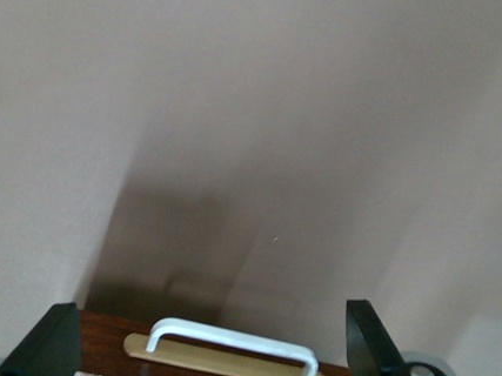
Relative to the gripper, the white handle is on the left.
